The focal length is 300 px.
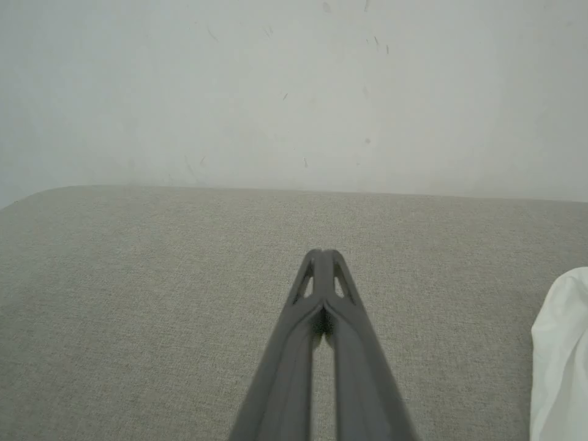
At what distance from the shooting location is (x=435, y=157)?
0.554 meters

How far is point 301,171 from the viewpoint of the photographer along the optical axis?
639 mm

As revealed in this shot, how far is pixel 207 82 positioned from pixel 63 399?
52.5 cm

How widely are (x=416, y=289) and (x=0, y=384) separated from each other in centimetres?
35.1

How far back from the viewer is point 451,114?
1.666 feet

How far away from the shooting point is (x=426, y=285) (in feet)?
0.911

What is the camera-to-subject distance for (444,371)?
8.28 inches

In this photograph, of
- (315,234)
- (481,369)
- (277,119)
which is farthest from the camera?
(277,119)

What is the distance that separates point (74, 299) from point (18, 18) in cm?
63.7

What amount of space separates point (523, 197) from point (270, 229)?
520 millimetres

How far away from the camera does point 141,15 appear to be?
1.783ft

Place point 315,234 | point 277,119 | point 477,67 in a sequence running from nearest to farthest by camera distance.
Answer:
1. point 315,234
2. point 477,67
3. point 277,119

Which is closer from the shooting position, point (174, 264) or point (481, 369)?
point (481, 369)

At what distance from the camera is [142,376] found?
23.6 centimetres

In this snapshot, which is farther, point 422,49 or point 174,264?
point 422,49

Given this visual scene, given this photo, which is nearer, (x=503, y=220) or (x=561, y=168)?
(x=503, y=220)

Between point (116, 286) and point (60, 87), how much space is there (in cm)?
58.1

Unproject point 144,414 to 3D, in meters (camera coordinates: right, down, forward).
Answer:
(-0.102, 0.133, 0.214)

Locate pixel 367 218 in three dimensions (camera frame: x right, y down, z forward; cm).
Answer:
(9.6, -0.2, 38.7)

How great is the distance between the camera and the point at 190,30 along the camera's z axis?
0.538m

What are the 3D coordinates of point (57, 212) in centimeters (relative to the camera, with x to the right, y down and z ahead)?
(-35.6, -1.2, 48.3)

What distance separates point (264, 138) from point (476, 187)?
17.23 inches

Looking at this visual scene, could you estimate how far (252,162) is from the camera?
65.5cm
